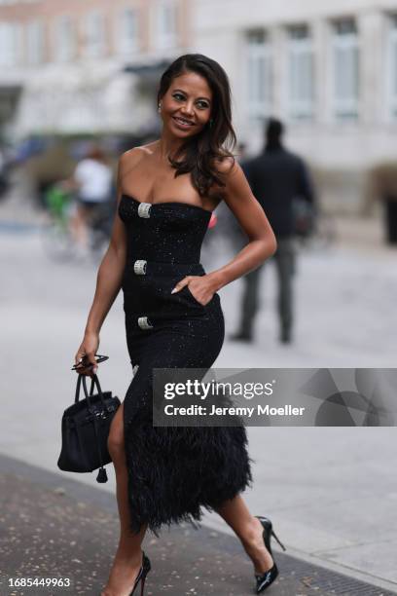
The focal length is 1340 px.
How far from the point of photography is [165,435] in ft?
14.1

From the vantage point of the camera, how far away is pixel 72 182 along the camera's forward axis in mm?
20469

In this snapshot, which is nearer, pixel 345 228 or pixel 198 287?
pixel 198 287

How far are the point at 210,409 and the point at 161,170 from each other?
803 millimetres

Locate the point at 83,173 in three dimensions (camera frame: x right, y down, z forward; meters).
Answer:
(-1.72, -1.85, 20.06)

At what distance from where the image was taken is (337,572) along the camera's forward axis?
16.3 feet

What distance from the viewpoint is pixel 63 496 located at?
19.8 ft

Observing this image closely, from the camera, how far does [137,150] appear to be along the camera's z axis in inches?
180

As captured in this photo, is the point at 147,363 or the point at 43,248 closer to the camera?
the point at 147,363

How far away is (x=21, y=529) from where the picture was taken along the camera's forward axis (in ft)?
17.8

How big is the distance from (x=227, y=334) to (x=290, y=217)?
4.01 ft

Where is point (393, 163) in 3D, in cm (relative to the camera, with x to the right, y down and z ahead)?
(329, -227, 2267)

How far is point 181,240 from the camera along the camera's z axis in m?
4.39

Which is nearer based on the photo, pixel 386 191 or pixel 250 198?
pixel 250 198

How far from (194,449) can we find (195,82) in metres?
1.19

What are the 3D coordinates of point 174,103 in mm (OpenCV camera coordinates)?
(-78, -634, 4391)

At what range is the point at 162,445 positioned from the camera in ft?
14.1

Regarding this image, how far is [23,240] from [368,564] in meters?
18.8

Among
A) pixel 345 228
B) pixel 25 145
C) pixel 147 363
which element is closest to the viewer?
pixel 147 363

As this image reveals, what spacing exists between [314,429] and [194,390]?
344 centimetres

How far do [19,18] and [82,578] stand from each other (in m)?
62.5

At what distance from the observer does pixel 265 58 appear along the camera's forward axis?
36219 mm

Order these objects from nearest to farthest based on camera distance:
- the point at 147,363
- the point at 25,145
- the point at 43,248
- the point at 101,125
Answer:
the point at 147,363 → the point at 43,248 → the point at 25,145 → the point at 101,125
